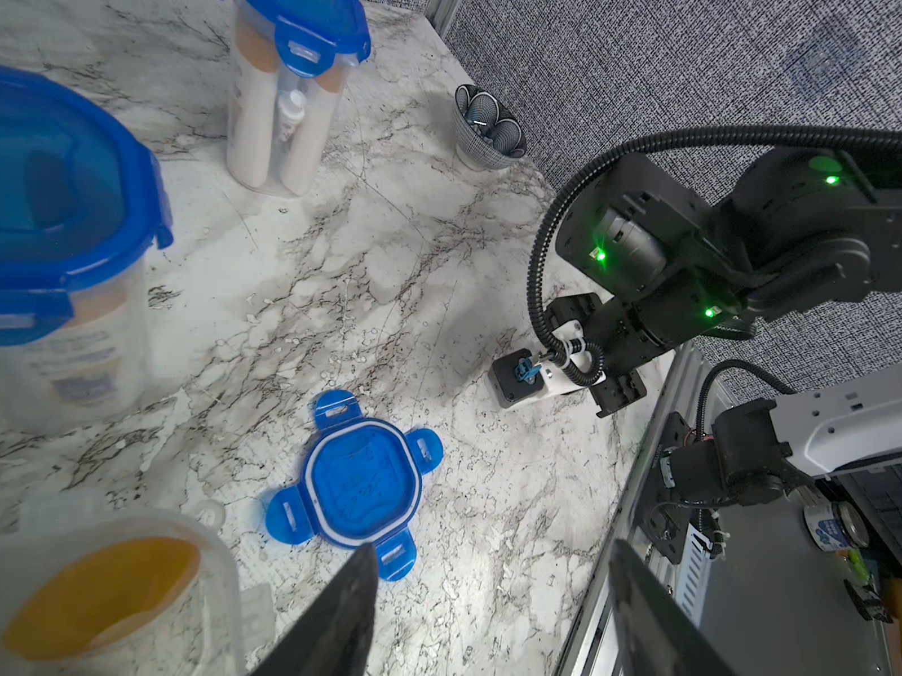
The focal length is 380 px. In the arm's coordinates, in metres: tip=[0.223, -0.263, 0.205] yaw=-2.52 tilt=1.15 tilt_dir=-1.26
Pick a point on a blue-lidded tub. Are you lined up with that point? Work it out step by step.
Blue-lidded tub: at (51, 207)
Spot straight below the gripper: (307, 589)
Error right in the picture ≈ -0.130 m
Error up in the picture ≈ 0.088 m
Picture right, in the arm's axes = (cos(yaw), sin(yaw)) = (cos(-2.52), sin(-2.52)) = (-0.813, -0.582)
Picture up, in the arm's axes = (-sin(yaw), cos(yaw)) = (0.582, -0.813)
Move = error right × picture right + error up × picture up = -0.130 × (-0.813, -0.582) + 0.088 × (0.582, -0.813) = (0.157, 0.004) m
Target = tip + move = (0.223, -0.263) + (0.157, 0.004) = (0.380, -0.259) m
Distance to move = √(0.157² + 0.004²) = 0.157 m
Lined up (within 0.02 m)? 0.157 ≥ 0.02, so no
